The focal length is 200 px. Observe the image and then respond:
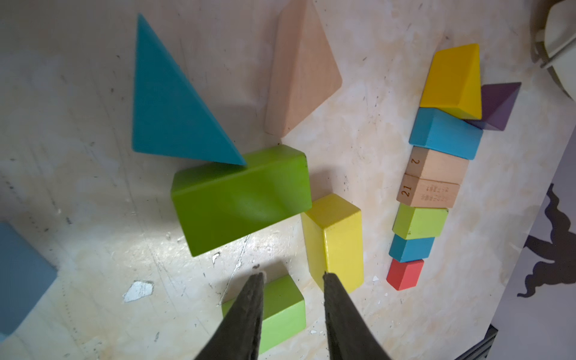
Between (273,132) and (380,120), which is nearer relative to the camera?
(273,132)

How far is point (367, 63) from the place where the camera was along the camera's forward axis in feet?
0.450

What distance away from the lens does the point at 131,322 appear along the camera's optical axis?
0.361ft

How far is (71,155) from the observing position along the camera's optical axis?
0.271 ft

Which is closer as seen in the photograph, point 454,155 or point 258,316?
point 258,316

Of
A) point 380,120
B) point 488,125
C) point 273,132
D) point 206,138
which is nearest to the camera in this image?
point 206,138

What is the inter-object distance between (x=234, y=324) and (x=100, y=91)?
0.099 meters

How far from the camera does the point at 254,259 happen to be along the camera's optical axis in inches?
5.34

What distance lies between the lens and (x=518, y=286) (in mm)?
485

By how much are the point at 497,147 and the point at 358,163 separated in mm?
238

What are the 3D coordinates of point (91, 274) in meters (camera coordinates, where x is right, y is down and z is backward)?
(-0.095, 0.046, -0.096)

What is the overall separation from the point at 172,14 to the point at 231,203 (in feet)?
0.262

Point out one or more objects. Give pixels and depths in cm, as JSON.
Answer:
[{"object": "tan wedge", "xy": [298, 71], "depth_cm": 8.8}, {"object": "light green block", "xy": [282, 311], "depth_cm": 12.5}, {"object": "yellow bar", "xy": [335, 240], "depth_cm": 12.3}, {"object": "dark green bar", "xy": [241, 196], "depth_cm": 8.9}, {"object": "teal wedge", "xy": [169, 103], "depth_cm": 7.1}]

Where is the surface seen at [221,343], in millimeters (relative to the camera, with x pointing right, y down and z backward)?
(-20, 47, -59)

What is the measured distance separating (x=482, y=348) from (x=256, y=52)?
765mm

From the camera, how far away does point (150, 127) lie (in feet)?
0.229

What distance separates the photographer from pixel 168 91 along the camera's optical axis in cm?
7.0

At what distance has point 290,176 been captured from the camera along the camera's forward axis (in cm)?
9.7
